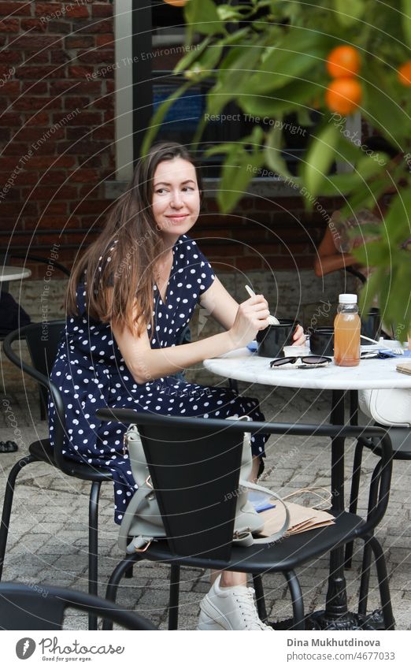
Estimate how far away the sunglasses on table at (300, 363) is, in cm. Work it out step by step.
Edge pixels: (269, 364), (331, 361)
Actual size ≈ 17.3 cm
Size in the image = √((331 − 269)² + (364 − 361)²) = 62 px
Focal length ≈ 980 px
Distance = focal length × actual size / size in the image = 980 × 17.3 / 62 = 273.5 cm
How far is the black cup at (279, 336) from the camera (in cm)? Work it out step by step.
Edge pixels: (256, 339), (293, 339)
Actual size ≈ 10.8 cm
Size in the image = 293 − 256 = 37 px
Distance = focal length × actual size / size in the image = 980 × 10.8 / 37 = 286.1 cm
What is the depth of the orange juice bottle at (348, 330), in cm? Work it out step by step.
Edge pixels: (347, 293), (346, 367)
Actual size ≈ 20.6 cm
Size in the image = √((347 − 346)² + (367 − 293)²) = 74 px
Distance = focal length × actual size / size in the image = 980 × 20.6 / 74 = 272.8 cm
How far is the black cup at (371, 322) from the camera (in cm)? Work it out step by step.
Edge pixels: (372, 307), (371, 339)
Actual size ≈ 10.3 cm
Size in the image = √((372 − 371)² + (339 − 307)²) = 32 px
Distance = focal length × actual size / size in the image = 980 × 10.3 / 32 = 315.4 cm
